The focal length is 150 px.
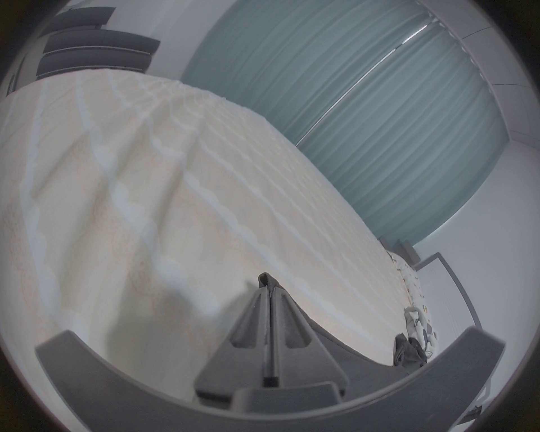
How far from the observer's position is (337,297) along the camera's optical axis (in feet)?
0.624

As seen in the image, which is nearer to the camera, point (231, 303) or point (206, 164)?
point (231, 303)

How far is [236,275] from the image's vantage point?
0.379 feet

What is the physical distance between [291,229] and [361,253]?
34.5 centimetres

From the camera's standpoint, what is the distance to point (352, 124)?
966 mm

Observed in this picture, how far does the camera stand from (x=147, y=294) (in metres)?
0.064

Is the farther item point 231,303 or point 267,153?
point 267,153

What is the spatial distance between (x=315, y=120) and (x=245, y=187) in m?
1.199

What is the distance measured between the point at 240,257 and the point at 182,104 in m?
0.344

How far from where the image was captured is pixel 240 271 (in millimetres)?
120

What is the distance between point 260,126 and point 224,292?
675mm

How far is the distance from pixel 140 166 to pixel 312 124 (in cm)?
129.0

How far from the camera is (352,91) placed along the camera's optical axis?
33.13 inches

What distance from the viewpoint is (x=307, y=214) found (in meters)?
0.299

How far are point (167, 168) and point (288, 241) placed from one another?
0.557 feet

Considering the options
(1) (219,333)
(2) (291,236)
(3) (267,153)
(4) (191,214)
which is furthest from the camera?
(3) (267,153)

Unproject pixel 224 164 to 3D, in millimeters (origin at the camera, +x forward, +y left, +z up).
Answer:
(208, 67, 78)

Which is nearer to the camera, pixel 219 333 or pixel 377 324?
pixel 219 333

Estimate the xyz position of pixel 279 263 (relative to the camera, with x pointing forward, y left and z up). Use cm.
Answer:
(15.8, -1.2, -5.3)

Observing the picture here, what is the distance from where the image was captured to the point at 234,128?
354 millimetres

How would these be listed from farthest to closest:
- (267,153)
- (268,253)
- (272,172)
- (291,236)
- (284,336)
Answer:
1. (267,153)
2. (272,172)
3. (291,236)
4. (268,253)
5. (284,336)

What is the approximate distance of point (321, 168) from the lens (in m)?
1.212

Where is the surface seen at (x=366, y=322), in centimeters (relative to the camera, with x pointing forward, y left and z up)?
(19.8, -17.7, -19.4)
